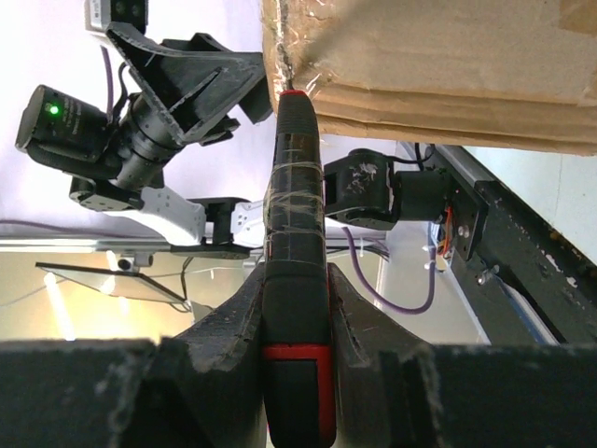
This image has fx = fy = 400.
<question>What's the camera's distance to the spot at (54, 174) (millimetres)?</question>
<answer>828 millimetres</answer>
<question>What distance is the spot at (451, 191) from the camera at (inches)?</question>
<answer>18.5 inches</answer>
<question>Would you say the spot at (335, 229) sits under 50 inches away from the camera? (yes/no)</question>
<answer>yes</answer>
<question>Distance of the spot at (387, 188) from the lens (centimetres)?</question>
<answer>46.6 centimetres</answer>
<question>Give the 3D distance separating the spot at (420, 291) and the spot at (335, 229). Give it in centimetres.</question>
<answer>28.9 centimetres</answer>
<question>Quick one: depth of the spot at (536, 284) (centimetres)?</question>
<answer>31.2 centimetres</answer>
